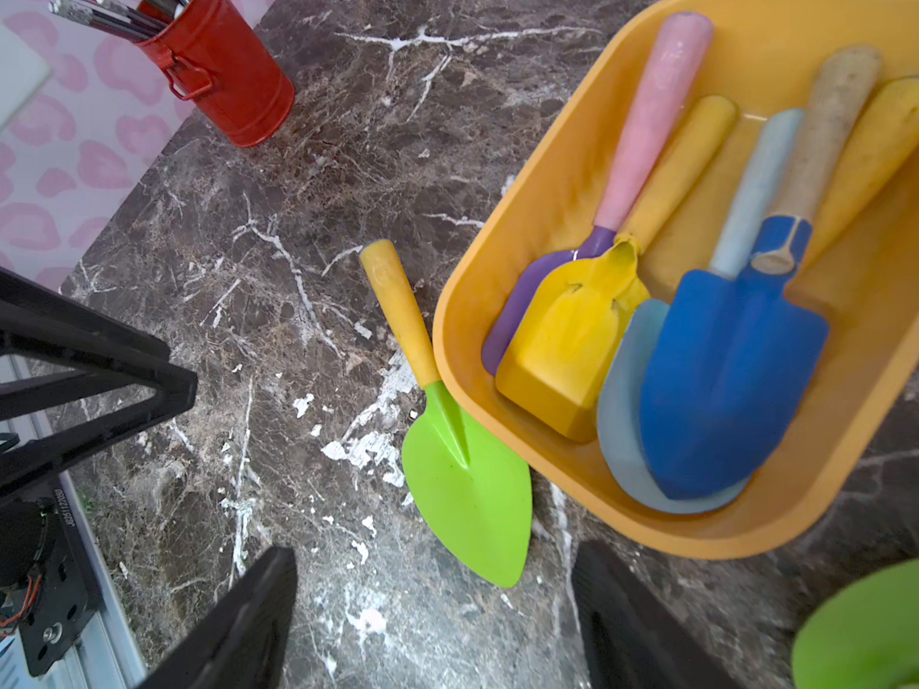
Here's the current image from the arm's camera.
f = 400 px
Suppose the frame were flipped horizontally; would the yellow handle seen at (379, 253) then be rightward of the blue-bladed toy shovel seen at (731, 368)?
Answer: Yes
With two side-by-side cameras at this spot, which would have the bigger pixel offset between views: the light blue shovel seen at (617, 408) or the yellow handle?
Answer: The light blue shovel
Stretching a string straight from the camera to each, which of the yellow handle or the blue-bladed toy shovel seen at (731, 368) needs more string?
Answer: The yellow handle
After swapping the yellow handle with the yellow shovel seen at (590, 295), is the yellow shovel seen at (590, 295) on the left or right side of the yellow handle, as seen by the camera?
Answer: Left
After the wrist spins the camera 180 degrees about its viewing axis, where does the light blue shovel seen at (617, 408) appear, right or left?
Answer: Left
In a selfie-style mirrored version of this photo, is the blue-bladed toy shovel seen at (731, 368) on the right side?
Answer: No
